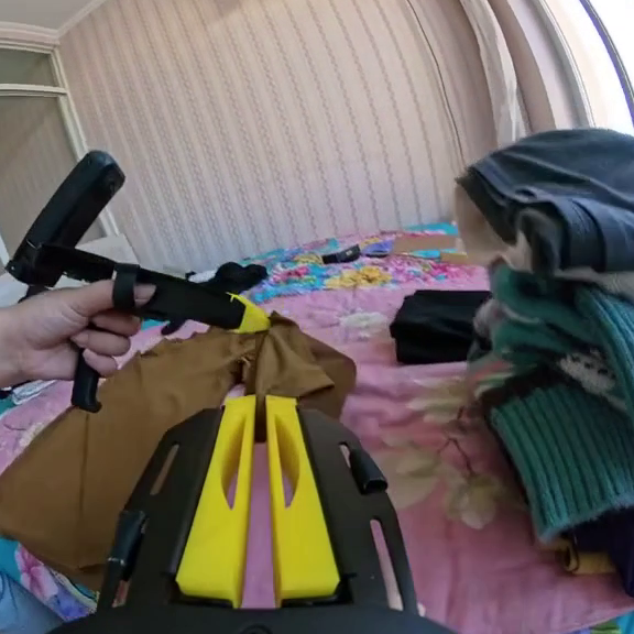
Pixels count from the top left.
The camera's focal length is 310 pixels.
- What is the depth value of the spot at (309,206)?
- 171.8cm.
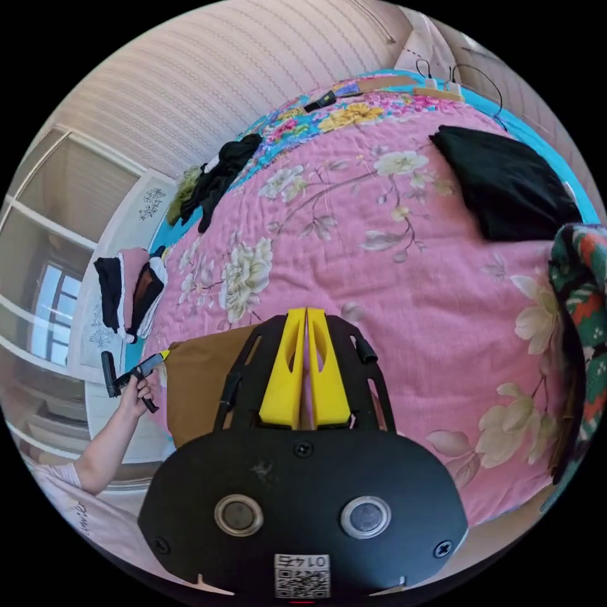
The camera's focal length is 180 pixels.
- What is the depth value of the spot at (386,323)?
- 16.2cm.
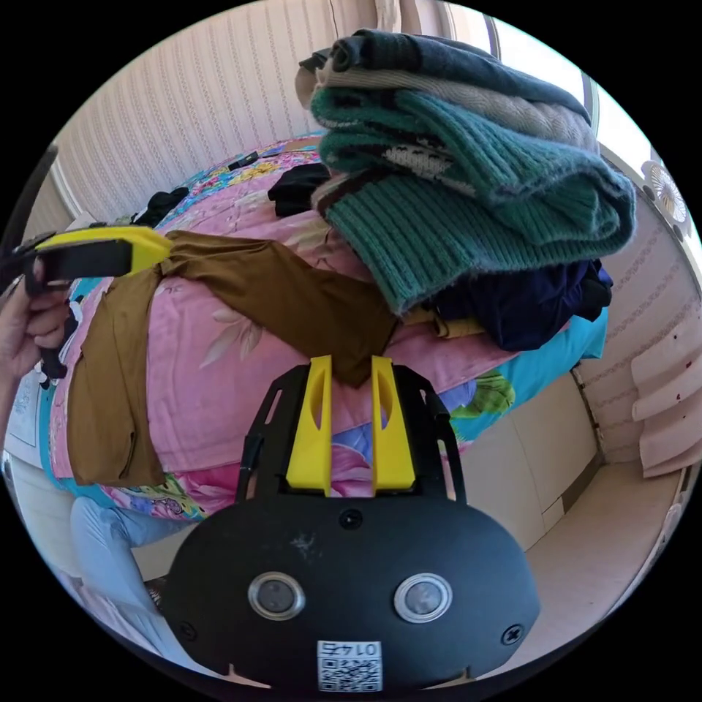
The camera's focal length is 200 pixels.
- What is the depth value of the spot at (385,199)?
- 10.6cm.
